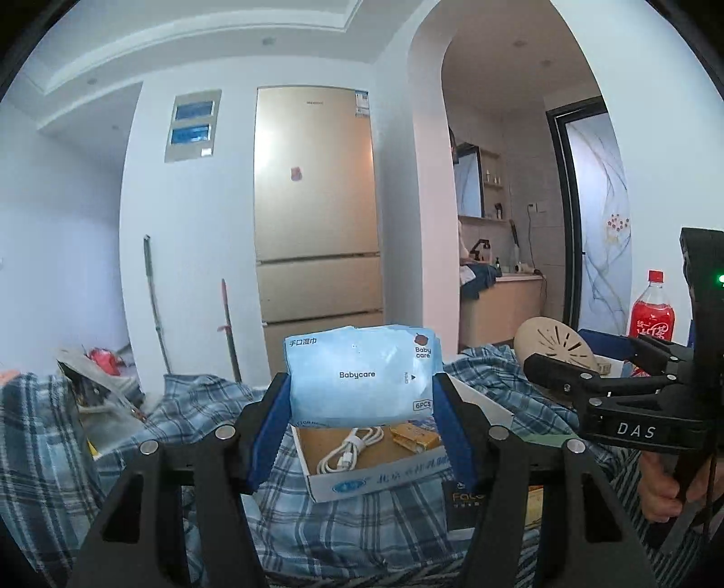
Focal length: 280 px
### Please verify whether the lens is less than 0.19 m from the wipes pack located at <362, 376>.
Yes.

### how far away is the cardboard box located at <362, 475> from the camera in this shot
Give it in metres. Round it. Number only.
0.22

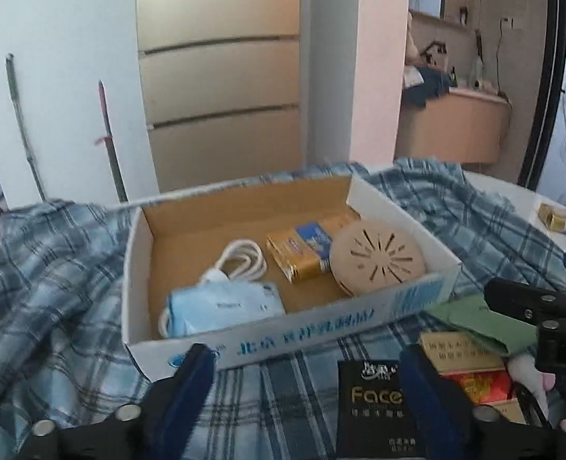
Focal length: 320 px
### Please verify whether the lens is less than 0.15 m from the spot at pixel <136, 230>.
No.

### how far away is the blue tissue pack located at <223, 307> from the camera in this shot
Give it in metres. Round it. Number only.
0.19

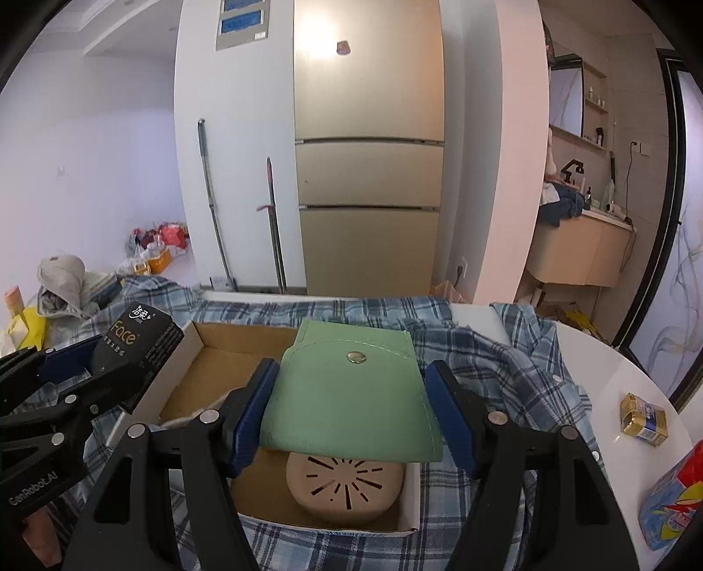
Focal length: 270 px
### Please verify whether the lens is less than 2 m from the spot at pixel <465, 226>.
Yes.

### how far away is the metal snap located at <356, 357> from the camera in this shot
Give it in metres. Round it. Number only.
0.13

